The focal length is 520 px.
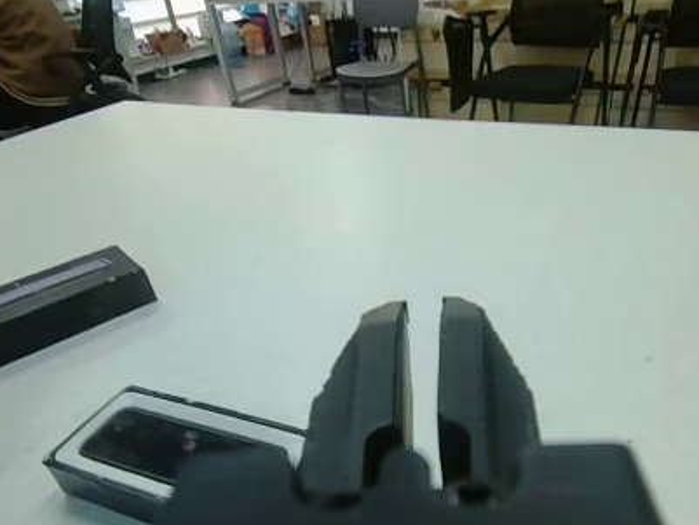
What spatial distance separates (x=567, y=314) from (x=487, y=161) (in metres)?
0.292

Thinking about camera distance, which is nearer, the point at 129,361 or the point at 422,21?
the point at 129,361

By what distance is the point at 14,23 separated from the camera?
2.162m

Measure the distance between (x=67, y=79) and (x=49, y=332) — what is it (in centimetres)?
237.7

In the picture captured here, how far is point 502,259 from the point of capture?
1.220 feet

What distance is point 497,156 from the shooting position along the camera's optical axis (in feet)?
1.859

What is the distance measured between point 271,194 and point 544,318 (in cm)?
32.3

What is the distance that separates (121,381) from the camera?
0.992 ft

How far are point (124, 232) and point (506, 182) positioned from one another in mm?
352

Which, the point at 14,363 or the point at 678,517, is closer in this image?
the point at 678,517

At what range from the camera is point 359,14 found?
118.26 inches

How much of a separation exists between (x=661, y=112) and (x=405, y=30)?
1.446 metres

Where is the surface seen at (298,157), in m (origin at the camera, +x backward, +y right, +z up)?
(-0.635, -0.056, 0.119)

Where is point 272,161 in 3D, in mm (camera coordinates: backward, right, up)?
(-638, -86, 115)

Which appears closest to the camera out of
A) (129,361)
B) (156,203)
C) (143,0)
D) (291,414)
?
(291,414)

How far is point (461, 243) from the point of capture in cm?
40.1

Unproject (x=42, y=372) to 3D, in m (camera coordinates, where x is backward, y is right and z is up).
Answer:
(-0.320, -0.176, -0.065)

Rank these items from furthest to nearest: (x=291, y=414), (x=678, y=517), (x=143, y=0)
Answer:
1. (x=143, y=0)
2. (x=291, y=414)
3. (x=678, y=517)

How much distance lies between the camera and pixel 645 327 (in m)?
0.280

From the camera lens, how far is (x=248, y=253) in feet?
1.404

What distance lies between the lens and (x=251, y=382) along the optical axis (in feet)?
0.933

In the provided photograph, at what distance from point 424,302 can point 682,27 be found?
248.5 cm

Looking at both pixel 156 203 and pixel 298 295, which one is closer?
pixel 298 295
